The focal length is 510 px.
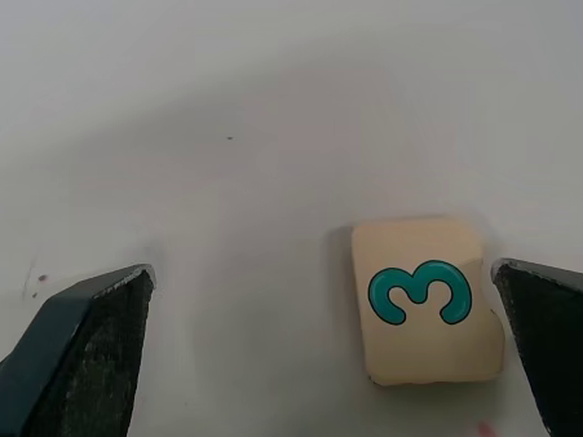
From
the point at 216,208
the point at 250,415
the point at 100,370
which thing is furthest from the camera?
the point at 216,208

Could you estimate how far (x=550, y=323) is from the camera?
8.3cm

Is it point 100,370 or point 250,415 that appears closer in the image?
point 100,370

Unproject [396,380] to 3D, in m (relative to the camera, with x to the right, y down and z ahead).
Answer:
(0.021, 0.033, 0.102)

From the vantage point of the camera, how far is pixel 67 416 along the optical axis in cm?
6.2

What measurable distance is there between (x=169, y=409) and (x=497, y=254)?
78mm

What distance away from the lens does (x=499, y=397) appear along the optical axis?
101mm

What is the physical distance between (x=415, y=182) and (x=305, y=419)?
0.202 feet

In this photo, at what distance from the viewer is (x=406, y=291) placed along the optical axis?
0.362ft

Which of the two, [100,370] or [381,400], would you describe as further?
[381,400]

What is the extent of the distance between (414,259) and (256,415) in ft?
0.157

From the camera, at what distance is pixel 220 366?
4.16 inches

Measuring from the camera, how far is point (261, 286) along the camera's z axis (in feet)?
0.376

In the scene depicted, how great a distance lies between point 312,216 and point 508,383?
55 millimetres

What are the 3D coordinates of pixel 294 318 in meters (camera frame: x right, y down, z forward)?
(0.001, 0.022, 0.110)

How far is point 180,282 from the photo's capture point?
0.116 m

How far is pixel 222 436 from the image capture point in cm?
9.8

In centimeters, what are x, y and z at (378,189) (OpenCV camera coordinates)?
(2.1, -0.7, 12.5)

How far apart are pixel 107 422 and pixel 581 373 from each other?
7.0 cm

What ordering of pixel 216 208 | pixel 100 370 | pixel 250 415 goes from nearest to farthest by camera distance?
pixel 100 370 → pixel 250 415 → pixel 216 208

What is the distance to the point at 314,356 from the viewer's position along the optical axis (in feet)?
0.349

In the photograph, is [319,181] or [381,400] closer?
[381,400]
